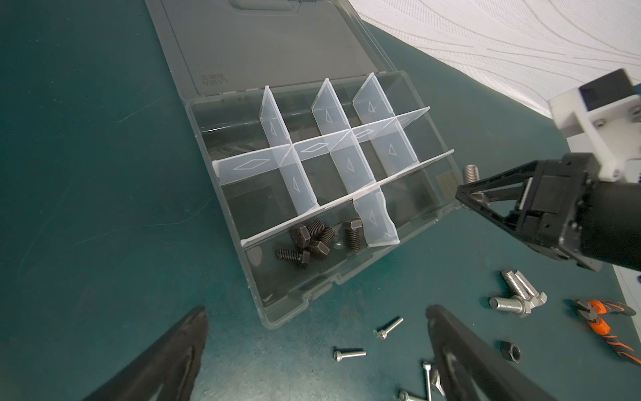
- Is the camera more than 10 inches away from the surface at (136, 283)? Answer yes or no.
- no
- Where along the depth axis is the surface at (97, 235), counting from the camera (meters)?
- Along the camera's viewing axis, the surface at (97, 235) is 0.185 meters out.
